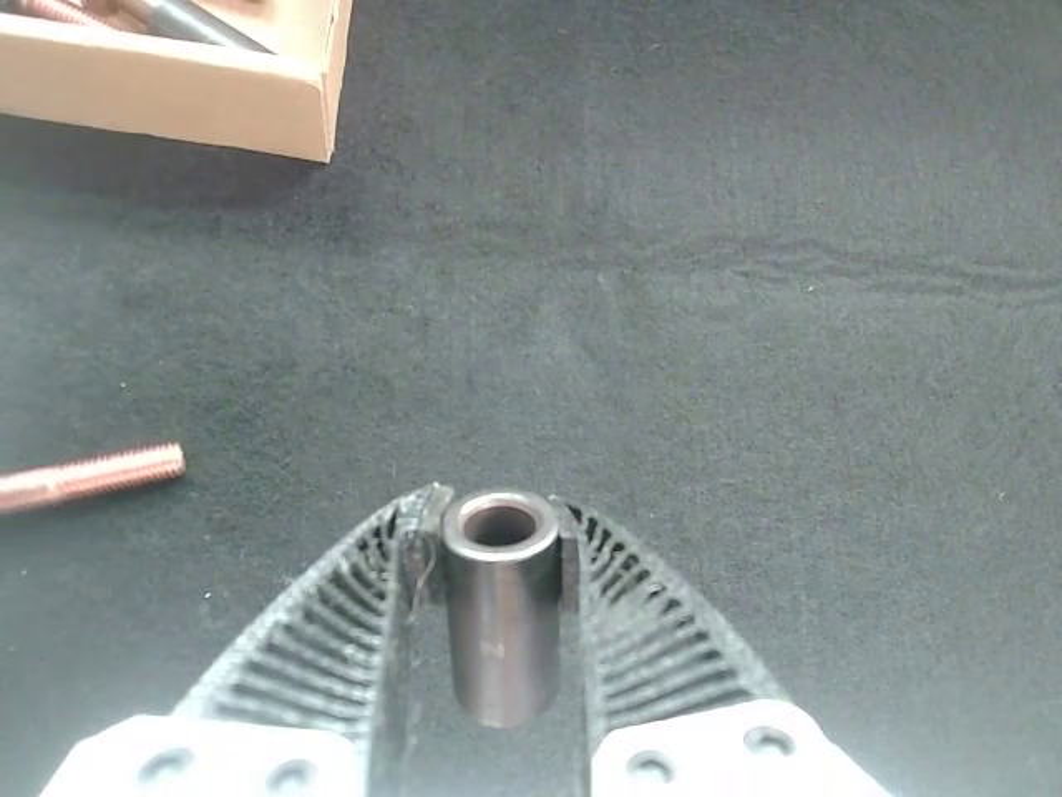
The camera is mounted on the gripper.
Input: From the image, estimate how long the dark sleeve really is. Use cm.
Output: ~4.0 centimeters
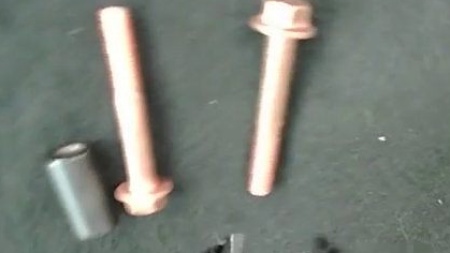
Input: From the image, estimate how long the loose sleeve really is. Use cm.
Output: ~3.9 centimeters
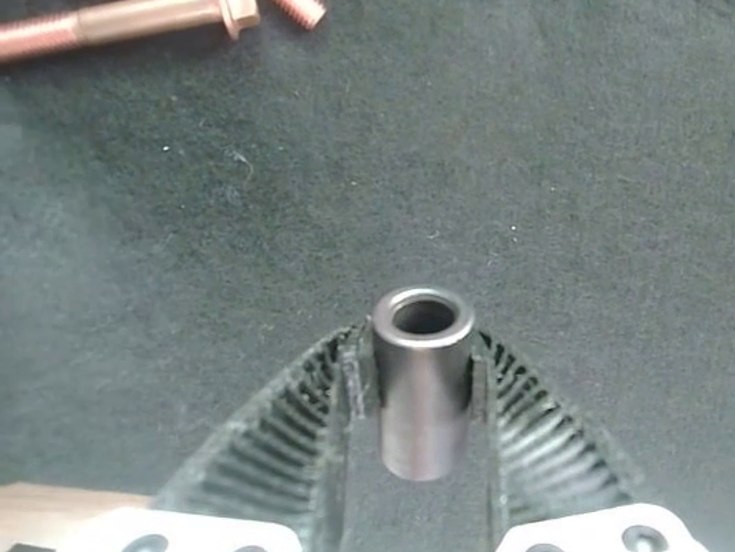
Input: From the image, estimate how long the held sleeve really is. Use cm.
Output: ~4.2 centimeters
